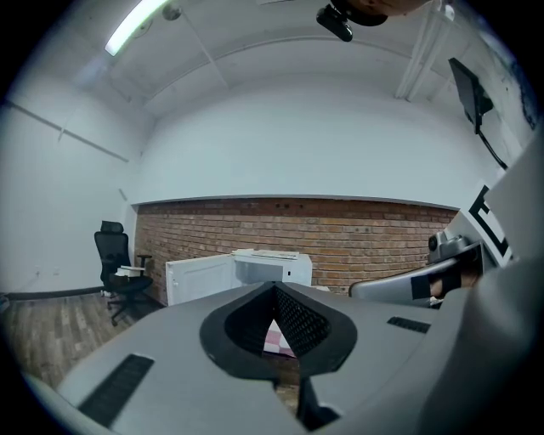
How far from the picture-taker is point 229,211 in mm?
1147

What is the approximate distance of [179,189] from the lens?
1.164 metres

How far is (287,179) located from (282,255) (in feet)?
1.766

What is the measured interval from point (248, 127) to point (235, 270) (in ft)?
4.018

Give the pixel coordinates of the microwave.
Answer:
[270,265]

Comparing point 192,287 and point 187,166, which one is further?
point 187,166

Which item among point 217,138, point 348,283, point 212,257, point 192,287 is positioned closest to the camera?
point 192,287

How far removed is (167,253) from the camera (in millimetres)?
1273

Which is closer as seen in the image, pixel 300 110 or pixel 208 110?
pixel 300 110

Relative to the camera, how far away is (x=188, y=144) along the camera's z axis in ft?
4.075

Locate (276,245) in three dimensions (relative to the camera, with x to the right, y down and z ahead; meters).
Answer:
(0.035, 0.234, 1.008)

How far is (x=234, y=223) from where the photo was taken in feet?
3.674

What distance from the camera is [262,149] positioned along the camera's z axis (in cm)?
99.5

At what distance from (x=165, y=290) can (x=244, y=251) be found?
1.444 meters

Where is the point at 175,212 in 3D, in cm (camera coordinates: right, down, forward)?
(-114.7, -4.8, 131.3)

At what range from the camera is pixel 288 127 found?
0.966 meters

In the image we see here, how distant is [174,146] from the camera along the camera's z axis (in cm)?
131.1

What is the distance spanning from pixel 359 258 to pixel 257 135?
1332mm
